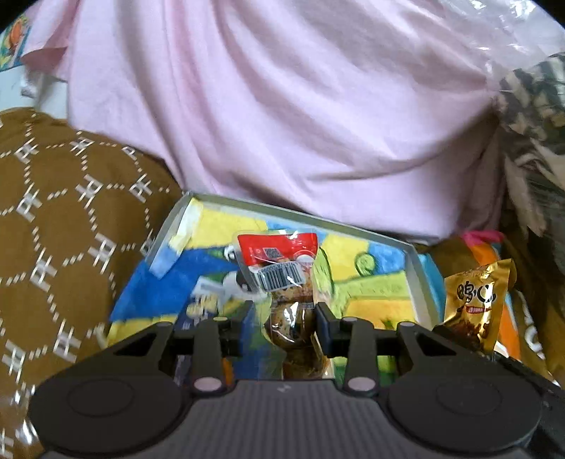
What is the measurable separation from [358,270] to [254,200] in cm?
17.7

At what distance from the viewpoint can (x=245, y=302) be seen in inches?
10.80

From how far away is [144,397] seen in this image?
0.049 m

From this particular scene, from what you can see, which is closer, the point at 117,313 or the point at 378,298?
the point at 117,313

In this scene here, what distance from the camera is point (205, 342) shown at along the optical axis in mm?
79

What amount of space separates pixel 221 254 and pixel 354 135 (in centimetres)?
24.0

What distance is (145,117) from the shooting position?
0.942 ft

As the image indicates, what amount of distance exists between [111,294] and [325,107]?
34.7 centimetres

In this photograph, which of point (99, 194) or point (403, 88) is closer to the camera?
point (99, 194)

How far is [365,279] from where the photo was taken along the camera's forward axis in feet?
1.139

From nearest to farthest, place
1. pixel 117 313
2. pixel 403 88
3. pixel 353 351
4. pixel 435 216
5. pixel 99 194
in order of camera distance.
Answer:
pixel 353 351 < pixel 117 313 < pixel 99 194 < pixel 403 88 < pixel 435 216

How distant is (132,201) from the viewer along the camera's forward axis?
0.263m

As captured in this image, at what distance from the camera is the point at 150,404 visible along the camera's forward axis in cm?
4.7

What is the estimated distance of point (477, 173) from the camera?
404 mm

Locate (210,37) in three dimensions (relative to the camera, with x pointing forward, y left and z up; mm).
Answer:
(266, 102, 285)

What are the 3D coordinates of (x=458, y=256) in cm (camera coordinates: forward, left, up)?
(35.6, -27.9, -1.9)

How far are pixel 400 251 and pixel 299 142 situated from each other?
22.7cm

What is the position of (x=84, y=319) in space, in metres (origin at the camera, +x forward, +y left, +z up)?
(0.188, 0.192, -0.072)

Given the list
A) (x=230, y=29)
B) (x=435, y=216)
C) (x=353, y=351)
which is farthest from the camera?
(x=435, y=216)

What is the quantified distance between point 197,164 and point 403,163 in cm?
30.3

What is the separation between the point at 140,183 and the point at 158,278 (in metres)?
0.120

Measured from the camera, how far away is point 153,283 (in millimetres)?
250
